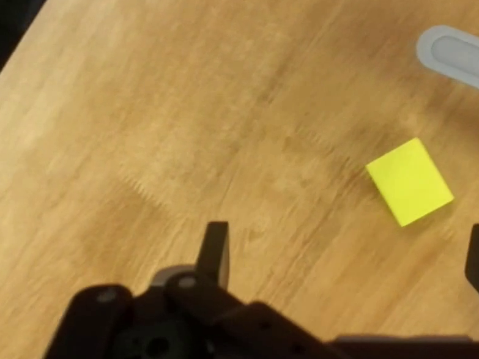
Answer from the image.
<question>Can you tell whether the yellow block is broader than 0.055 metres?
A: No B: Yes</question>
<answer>A</answer>
